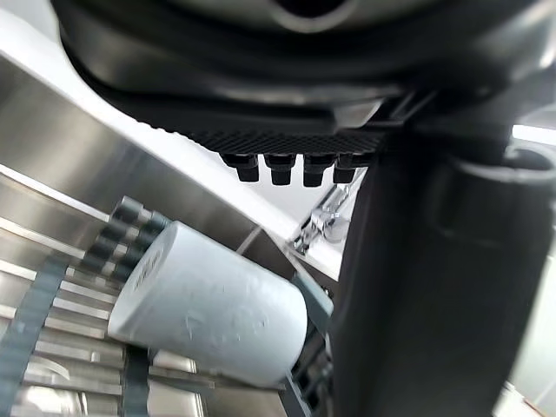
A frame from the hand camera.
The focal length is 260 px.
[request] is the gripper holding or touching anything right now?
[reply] no, it doesn't look like the gripper is holding anything.
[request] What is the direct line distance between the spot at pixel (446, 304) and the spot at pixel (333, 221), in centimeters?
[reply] 41.8
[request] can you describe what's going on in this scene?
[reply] a pale cup is lying on its side on a rack with metal bars and dark strips, which seems to sit over a metal sink. there's a shiny chrome faucet behind it and a white surface along the sink's edge. dark parts of the gripper fill the top and right of the view.
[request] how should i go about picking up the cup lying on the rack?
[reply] grip it gently around its curved side and lift it straight off the rack so it doesn't roll.
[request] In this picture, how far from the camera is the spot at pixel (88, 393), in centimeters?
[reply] 14.3
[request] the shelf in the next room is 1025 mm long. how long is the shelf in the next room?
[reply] the shelf in the next room is 1025 mm long.
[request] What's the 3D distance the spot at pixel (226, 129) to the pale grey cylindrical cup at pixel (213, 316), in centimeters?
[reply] 14.6
